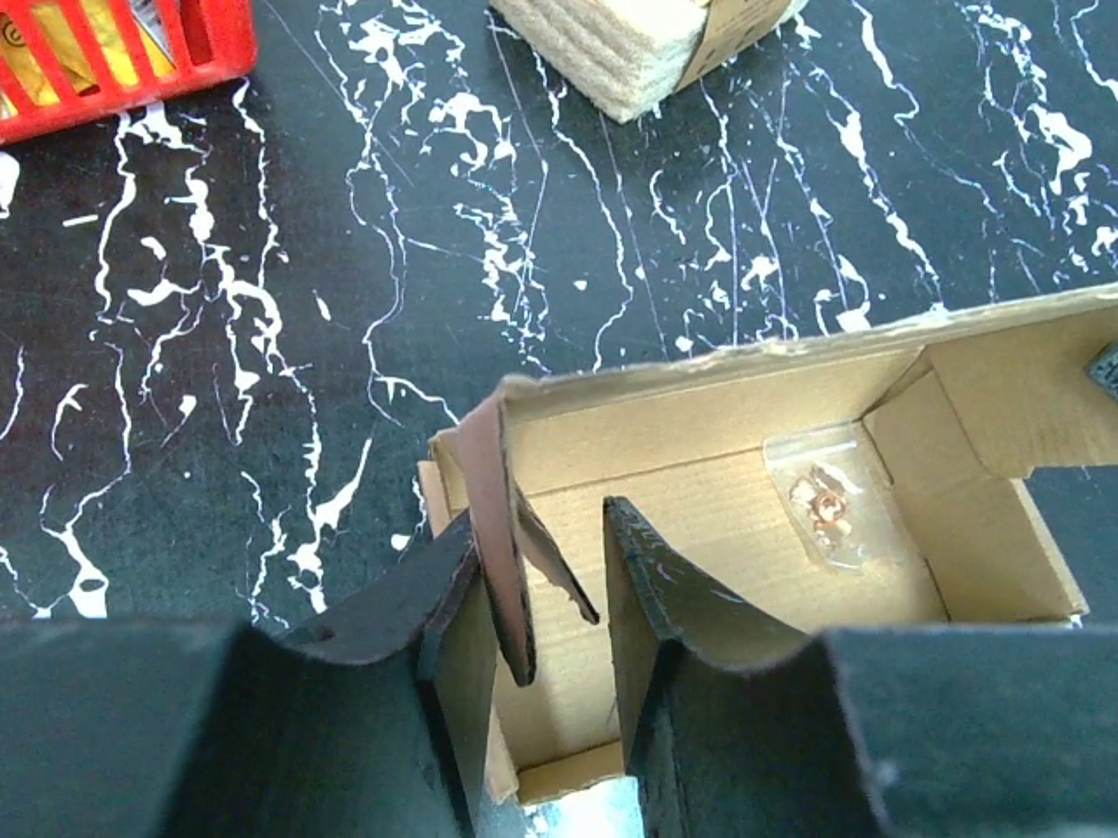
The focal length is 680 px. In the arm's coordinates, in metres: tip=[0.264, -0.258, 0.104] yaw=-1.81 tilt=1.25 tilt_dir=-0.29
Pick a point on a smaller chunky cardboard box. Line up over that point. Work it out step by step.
Smaller chunky cardboard box: at (968, 400)
Going straight down, the gripper lands at: (510, 581)
Error right in the picture ≈ 0.140 m
Error up in the picture ≈ 0.053 m
Picture right, in the arm's axes = (cos(yaw), sin(yaw)) = (cos(-1.81), sin(-1.81)) = (-0.237, -0.972)
Picture up, in the arm's axes = (-sin(yaw), cos(yaw)) = (0.972, -0.237)
Move = error right · picture right + error up · picture up = 0.140 · (-0.237, -0.972) + 0.053 · (0.972, -0.237) = (0.018, -0.149) m
Goal = tip + move = (0.264, -0.258) + (0.018, -0.149) = (0.282, -0.407) m
Length of the move = √(0.018² + (-0.149)²) = 0.150 m
Lined up before the move (within 0.02 m)? 0.150 ≥ 0.02, so no
